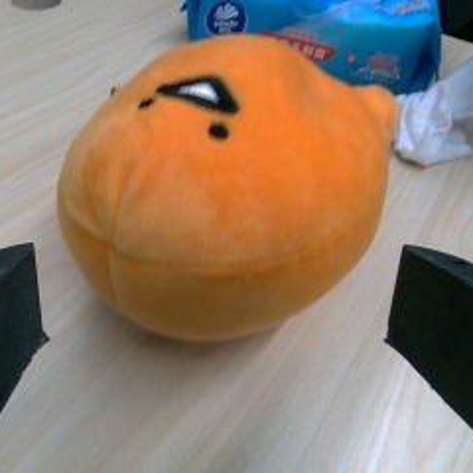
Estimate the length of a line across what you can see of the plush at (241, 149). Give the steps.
Actual size ≈ 11.0 cm
Endpoints: (156, 331), (289, 48)
Apparent size = √((289 - 156)² + (331 - 48)²) = 313 px
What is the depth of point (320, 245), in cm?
13.4
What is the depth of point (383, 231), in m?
0.245
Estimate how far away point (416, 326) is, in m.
0.088
